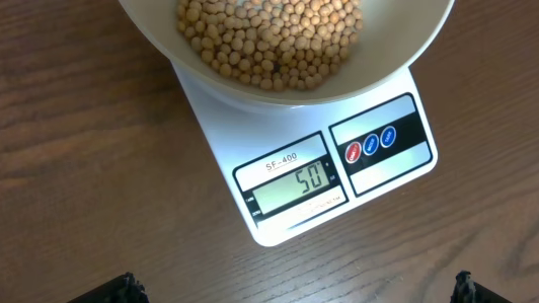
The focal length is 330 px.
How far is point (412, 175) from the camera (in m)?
0.248
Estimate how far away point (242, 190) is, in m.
0.225
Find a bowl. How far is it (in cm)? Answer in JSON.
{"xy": [402, 21], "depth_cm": 18.3}
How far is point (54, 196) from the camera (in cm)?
22.5
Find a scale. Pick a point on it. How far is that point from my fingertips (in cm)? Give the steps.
Where the fingertips would meet: at (297, 299), depth: about 9.5 cm
Scale: at (314, 158), depth: about 23.2 cm
Forward = object depth - fingertip depth = 23.2 - 9.5 = 13.7 cm
Right of the fingertips: about 1.1 cm
Down from the fingertips: about -5.1 cm
Total distance = sqrt(forward^2 + right^2 + down^2) = sqrt(13.7^2 + 1.1^2 + (-5.1)^2) = 14.7 cm
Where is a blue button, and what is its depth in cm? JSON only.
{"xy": [389, 135], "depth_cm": 24.0}
